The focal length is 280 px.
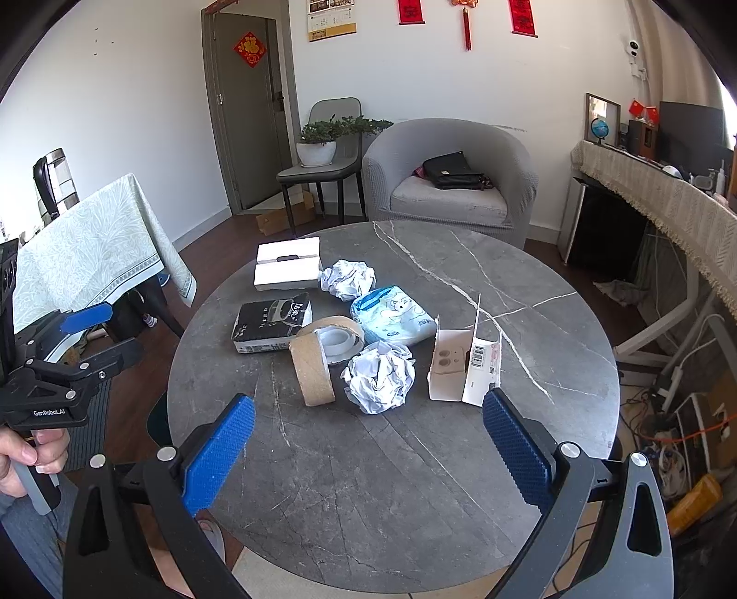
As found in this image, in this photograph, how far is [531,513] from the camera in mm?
125

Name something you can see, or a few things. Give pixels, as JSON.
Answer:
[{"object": "round table", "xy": [530, 414]}]

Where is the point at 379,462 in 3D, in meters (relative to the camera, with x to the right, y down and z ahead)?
(0.008, 0.103, 0.172)

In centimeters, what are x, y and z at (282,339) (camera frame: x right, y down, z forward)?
(-7.6, 2.6, 24.4)

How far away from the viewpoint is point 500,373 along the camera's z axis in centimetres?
21.9

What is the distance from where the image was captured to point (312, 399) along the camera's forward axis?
0.627 ft

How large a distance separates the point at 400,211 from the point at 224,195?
1837mm

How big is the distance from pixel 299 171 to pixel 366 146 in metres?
0.440

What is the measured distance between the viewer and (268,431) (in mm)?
193

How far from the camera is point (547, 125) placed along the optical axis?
106.9cm

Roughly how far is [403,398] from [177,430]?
19.5cm

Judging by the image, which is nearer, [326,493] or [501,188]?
[326,493]

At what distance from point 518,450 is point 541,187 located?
1.752 meters

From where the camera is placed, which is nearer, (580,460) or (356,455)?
(580,460)

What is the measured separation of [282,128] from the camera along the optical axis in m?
2.381

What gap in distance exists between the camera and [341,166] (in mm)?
1329

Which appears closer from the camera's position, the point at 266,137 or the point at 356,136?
the point at 356,136

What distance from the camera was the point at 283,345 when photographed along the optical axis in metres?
0.250
